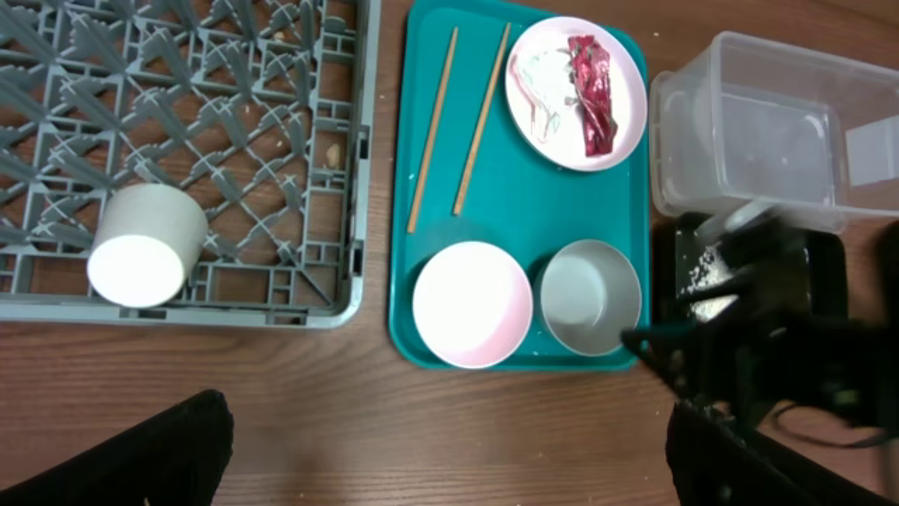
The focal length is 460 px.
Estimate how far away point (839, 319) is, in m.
0.269
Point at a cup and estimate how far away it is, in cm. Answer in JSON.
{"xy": [155, 225], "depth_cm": 32.0}
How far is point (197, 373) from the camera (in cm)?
41.0
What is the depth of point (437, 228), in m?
0.483
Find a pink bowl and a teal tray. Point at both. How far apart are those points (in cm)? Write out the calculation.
Pink bowl: at (472, 301), depth ≈ 46.3 cm
Teal tray: at (541, 205), depth ≈ 52.0 cm
Difference in the image plane ≈ 13.1 cm
Depth difference = 52.0 - 46.3 = 5.7 cm
Straight-line distance = sqrt(difference in the image plane^2 + depth difference^2) = sqrt(13.1^2 + 5.7^2) = 14.3 cm
